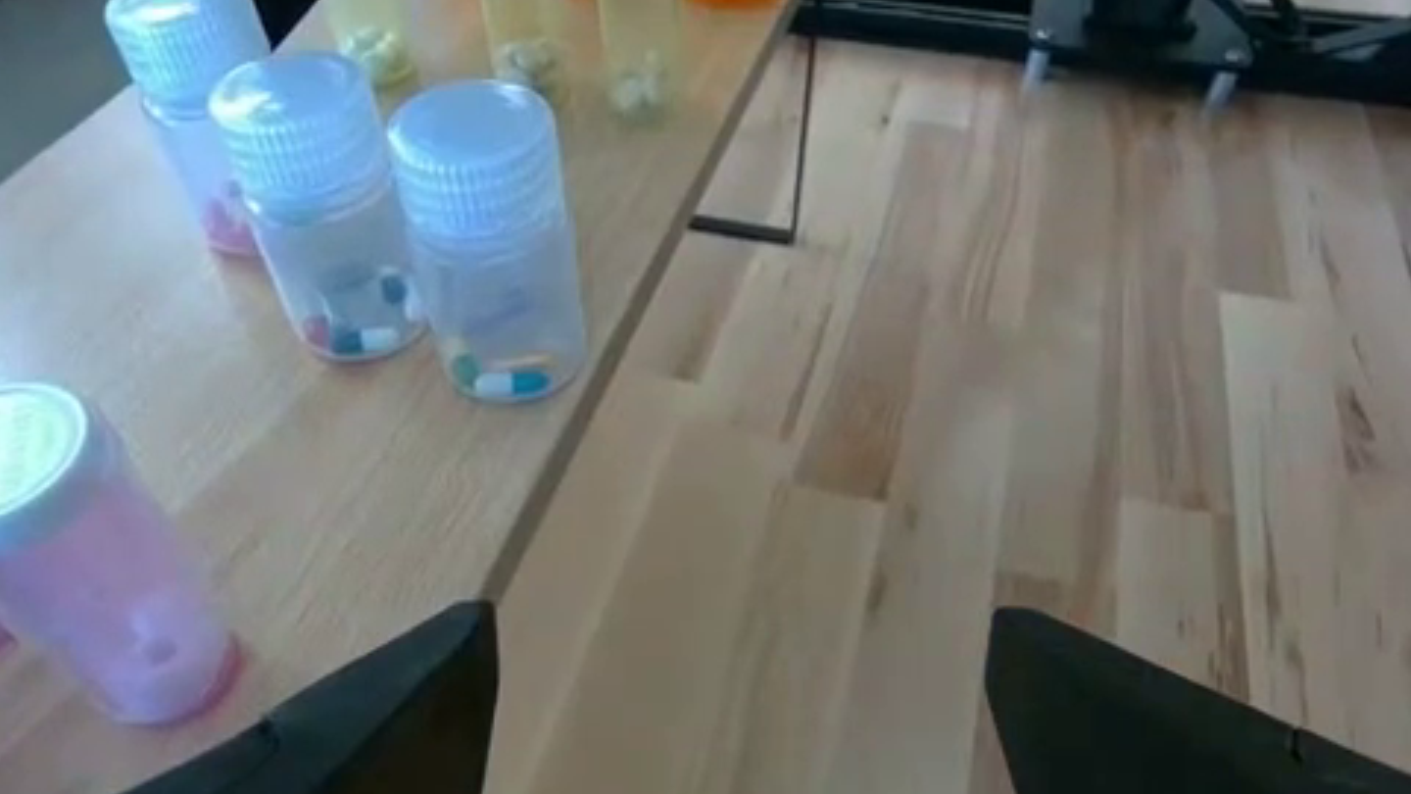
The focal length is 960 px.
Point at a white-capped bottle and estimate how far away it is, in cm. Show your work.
Position in the image: (295, 101)
Edge pixels: (276, 57), (379, 354)
Size in pixels = sqrt((379 - 276)^2 + (354 - 57)^2) = 314 px
Actual size ≈ 6.5 cm
Distance from the camera = focal length * actual size / size in pixels = 960 * 6.5 / 314 = 19.9 cm
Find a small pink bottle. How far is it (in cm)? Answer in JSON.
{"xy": [13, 495], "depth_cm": 12.3}
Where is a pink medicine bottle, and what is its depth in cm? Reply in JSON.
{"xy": [183, 19], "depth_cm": 21.6}
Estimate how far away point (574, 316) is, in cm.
21.5
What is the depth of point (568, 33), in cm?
29.5
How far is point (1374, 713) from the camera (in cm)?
31.5
